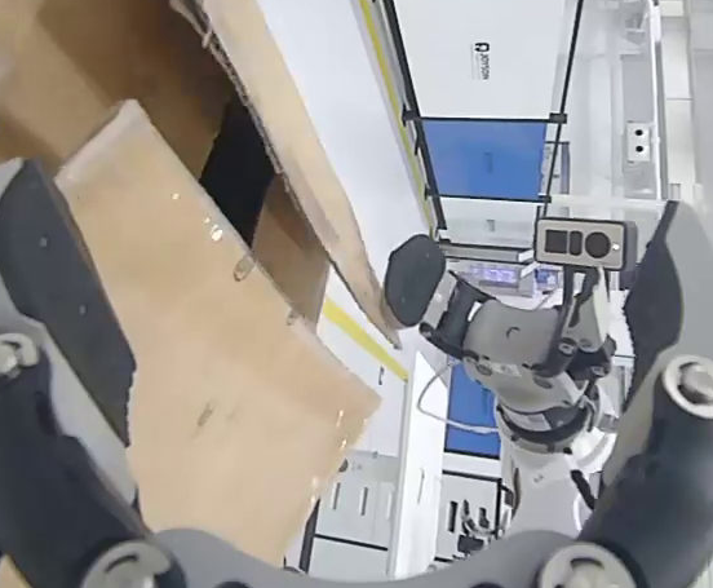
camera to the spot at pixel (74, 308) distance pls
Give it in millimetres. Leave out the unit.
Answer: 99
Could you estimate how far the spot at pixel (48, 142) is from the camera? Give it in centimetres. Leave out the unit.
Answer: 16.9
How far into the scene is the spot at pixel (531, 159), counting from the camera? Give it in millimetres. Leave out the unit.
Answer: 4676
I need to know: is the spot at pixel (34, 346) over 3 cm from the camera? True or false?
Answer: true
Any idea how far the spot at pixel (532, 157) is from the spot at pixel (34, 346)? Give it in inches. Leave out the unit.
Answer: 192.1
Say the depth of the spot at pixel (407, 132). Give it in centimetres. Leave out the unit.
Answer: 452.2
